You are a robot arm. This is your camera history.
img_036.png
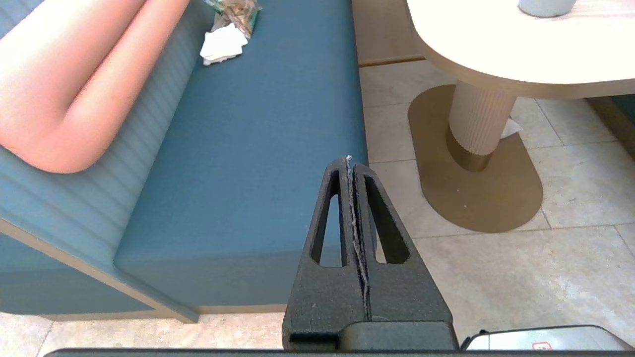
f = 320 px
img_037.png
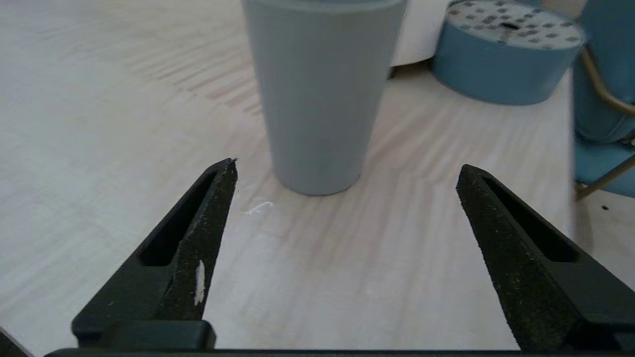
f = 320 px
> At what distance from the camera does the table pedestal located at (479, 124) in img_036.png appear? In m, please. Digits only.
1.003
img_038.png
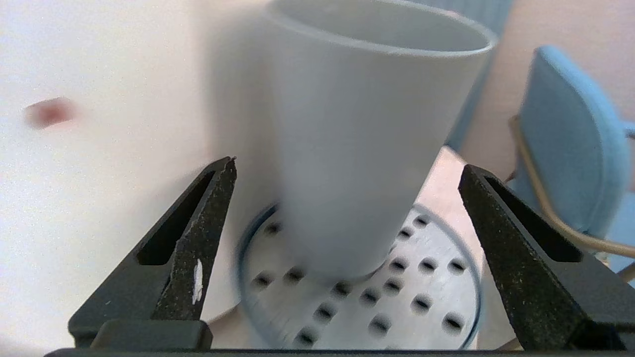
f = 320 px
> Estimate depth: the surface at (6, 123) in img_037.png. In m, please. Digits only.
0.268
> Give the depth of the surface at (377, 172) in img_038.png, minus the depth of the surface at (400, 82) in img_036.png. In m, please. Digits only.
-1.374
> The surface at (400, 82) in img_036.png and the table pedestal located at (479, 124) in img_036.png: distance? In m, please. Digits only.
0.589
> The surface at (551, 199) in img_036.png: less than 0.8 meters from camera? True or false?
False.
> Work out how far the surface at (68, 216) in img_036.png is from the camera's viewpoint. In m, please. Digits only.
0.559
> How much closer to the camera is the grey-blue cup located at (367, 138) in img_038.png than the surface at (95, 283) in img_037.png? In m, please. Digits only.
0.049
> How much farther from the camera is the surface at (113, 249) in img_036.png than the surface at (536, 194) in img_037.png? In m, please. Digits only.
0.427
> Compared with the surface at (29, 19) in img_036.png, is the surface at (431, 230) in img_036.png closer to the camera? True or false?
False.
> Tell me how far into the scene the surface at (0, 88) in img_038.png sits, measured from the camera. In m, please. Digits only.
0.094
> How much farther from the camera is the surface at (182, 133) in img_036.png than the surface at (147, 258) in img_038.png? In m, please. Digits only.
0.738
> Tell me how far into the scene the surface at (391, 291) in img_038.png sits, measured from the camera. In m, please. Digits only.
0.166
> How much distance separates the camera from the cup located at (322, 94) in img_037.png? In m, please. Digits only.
0.152
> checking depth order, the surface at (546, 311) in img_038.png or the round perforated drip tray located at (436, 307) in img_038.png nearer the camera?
surface at (546, 311) in img_038.png
